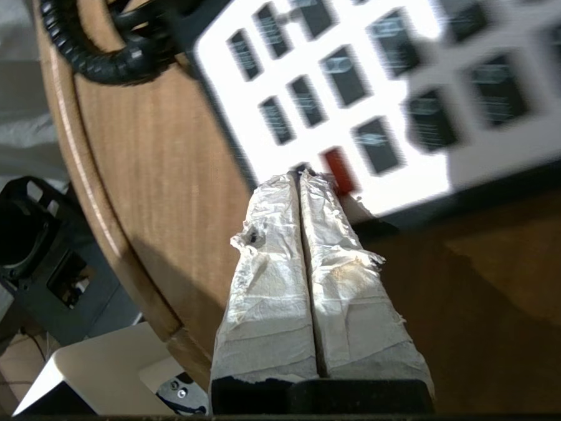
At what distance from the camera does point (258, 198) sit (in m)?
0.110

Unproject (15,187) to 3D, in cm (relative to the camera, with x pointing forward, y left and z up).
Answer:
(50.3, 34.6, 3.0)

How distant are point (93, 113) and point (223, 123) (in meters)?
0.111

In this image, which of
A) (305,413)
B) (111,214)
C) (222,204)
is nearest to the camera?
(305,413)

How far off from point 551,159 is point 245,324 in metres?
0.072

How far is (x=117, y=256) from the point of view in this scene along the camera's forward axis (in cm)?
22.0

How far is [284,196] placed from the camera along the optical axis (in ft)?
0.360

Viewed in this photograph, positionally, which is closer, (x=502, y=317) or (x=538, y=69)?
(x=538, y=69)

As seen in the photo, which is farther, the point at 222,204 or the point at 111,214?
the point at 111,214

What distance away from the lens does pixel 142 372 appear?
0.273m

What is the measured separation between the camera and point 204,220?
0.597 ft

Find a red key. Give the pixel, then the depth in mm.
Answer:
(338, 170), 117 mm

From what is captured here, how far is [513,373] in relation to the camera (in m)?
0.141

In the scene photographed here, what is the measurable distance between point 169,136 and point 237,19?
0.237 feet

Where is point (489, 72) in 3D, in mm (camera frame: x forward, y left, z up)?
(87, -44, 29)

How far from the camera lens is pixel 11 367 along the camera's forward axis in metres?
1.245

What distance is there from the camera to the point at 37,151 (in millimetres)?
568

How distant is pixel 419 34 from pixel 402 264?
83 mm
